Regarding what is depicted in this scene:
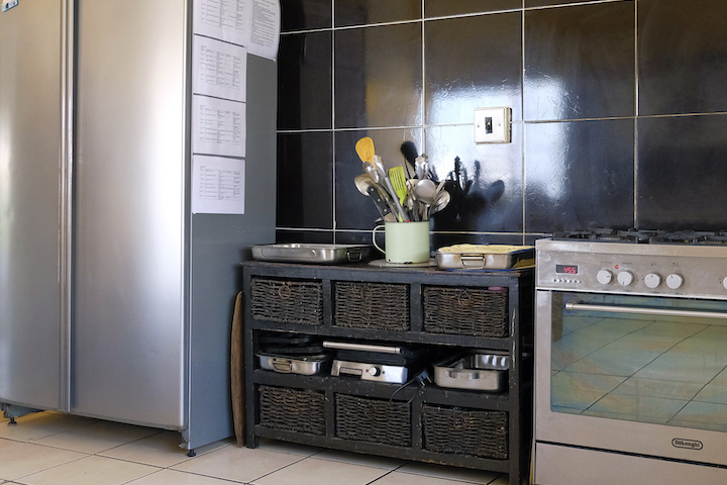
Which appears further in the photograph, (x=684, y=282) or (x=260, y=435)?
(x=260, y=435)

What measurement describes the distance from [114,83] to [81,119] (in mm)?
213

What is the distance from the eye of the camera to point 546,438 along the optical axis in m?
2.37

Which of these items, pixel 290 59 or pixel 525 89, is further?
pixel 290 59

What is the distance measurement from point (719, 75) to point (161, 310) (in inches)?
82.4

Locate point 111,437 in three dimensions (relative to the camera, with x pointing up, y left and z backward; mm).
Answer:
(-746, 964, -3282)

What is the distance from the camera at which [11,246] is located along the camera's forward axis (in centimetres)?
338

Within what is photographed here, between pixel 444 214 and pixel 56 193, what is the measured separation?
149 cm

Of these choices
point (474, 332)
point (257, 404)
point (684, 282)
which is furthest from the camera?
point (257, 404)

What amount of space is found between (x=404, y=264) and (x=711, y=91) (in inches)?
46.8

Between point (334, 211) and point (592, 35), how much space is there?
126 cm

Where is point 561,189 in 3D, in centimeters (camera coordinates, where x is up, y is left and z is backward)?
(19, -71, -286)

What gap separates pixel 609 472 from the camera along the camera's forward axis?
2282 mm

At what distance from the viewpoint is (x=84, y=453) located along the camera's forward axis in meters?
3.07

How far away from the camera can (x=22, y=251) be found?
335 centimetres

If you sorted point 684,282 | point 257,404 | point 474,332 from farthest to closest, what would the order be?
point 257,404 → point 474,332 → point 684,282

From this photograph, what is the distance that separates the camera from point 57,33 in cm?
320

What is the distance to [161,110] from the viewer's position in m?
2.98

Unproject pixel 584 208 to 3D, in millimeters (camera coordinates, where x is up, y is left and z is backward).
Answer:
(119, -780, -2812)

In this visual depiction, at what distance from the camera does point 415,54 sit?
10.4 ft

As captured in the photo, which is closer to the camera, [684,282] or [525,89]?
[684,282]

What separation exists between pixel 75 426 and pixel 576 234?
2182 mm

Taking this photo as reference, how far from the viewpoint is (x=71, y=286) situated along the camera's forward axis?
3.19 meters
